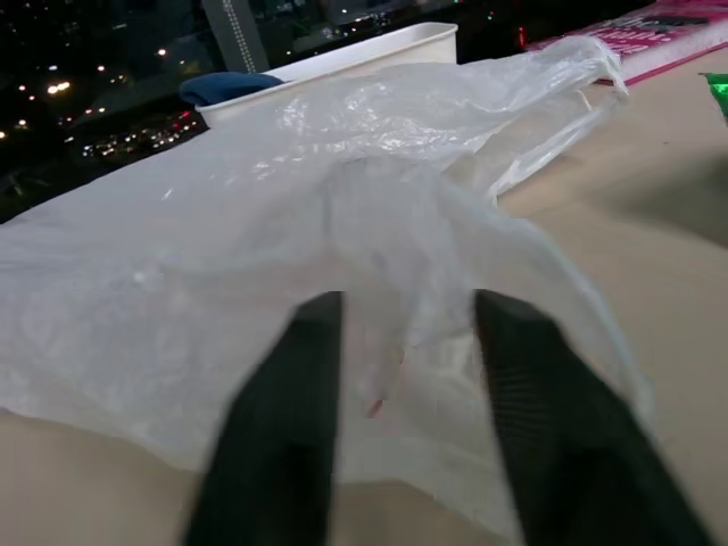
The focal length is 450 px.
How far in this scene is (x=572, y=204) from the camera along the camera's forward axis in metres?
0.28

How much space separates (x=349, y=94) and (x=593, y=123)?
0.17 meters

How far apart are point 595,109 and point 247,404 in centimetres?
31.8

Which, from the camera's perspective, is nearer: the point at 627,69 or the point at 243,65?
the point at 627,69

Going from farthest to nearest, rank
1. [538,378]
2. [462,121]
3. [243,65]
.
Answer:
1. [243,65]
2. [462,121]
3. [538,378]

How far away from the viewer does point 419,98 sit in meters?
0.27

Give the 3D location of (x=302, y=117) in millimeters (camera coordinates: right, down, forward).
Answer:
(-36, -92, 262)

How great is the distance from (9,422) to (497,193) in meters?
0.31

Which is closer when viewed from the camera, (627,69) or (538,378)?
(538,378)

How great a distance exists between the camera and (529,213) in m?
0.29

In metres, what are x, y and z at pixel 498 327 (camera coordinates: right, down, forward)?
(0.024, 0.009, 0.082)

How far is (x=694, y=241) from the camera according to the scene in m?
0.22

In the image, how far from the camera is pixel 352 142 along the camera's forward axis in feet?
0.85

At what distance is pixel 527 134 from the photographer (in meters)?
0.29

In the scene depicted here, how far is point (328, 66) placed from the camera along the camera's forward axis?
473mm

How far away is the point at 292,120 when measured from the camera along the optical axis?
26.1 cm

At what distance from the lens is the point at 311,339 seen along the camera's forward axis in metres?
0.07

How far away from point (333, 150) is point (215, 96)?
19.4 cm

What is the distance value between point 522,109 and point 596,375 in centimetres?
24.2

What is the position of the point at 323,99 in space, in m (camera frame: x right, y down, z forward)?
(-0.024, -0.106, 0.268)

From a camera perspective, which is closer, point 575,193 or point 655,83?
point 575,193

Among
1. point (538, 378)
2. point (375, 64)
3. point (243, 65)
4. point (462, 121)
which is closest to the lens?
point (538, 378)

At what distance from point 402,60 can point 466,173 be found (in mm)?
189
